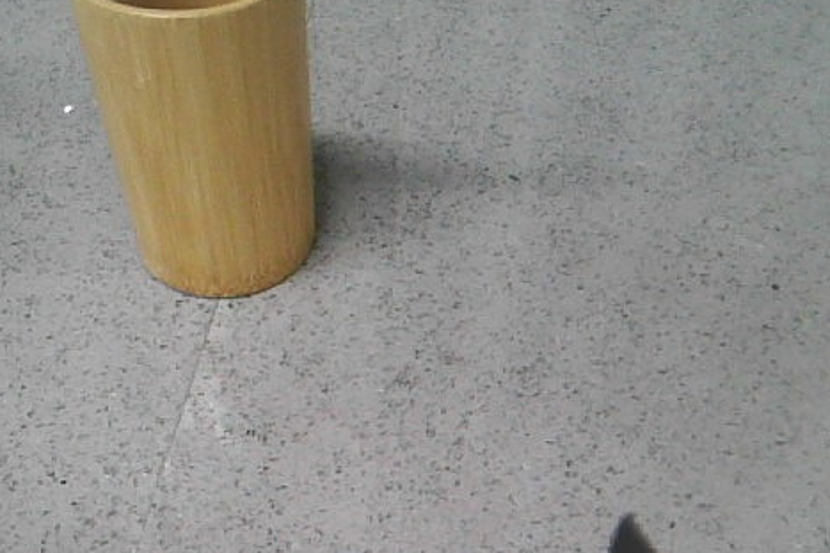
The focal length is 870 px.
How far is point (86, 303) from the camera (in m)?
0.38
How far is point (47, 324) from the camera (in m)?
0.37
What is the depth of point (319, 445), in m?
0.33
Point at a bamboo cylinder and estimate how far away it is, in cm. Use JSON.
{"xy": [196, 59], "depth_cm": 28.3}
